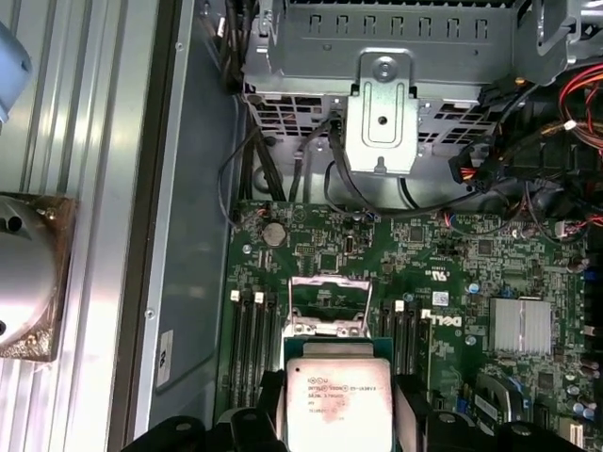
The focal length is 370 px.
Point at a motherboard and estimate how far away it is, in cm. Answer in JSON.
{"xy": [478, 308], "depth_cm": 31.2}
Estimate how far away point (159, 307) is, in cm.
17.9
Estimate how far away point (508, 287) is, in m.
0.31
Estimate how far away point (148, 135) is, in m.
0.19
